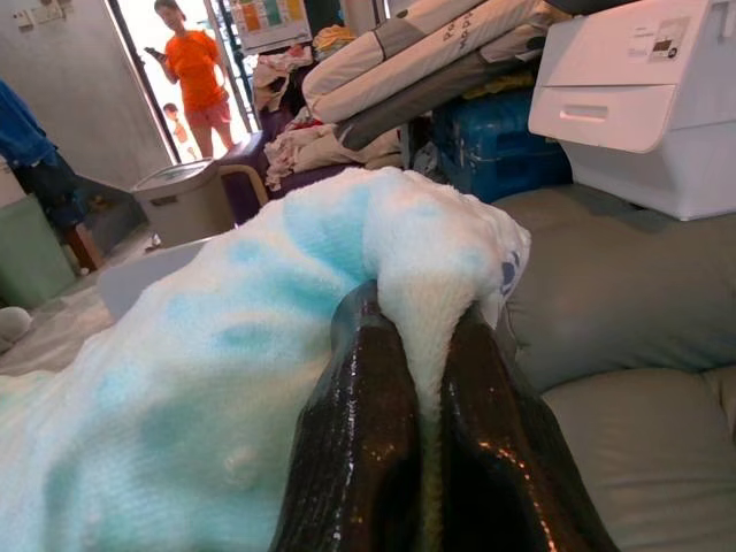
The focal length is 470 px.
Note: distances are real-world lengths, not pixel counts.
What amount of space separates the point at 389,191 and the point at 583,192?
92.1 cm

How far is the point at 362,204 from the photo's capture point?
0.110 m

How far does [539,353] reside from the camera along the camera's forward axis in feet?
2.151

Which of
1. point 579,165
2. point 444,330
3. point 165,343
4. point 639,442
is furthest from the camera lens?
point 579,165

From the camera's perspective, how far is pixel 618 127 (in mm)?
711

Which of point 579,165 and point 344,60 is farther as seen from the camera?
point 344,60

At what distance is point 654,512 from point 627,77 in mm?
589

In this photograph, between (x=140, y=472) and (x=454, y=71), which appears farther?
(x=454, y=71)

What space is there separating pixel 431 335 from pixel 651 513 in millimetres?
590

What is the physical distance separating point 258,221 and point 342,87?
128.2cm

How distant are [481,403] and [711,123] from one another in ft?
2.501

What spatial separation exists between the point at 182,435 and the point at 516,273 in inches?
3.19

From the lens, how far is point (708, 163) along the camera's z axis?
0.665 metres

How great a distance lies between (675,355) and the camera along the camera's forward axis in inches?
25.42

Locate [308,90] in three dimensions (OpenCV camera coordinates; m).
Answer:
(-0.170, -0.526, 1.344)

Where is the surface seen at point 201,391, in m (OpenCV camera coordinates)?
(-0.031, 0.022, 0.087)

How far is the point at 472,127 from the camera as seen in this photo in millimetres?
1043

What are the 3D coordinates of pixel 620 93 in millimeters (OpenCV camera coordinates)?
(384, -274, 710)

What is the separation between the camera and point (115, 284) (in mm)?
937

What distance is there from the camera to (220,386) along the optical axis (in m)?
0.089

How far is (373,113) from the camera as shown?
1.304 metres

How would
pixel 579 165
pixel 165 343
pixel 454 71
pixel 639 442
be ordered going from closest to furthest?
pixel 165 343, pixel 639 442, pixel 579 165, pixel 454 71

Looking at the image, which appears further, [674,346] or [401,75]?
[401,75]
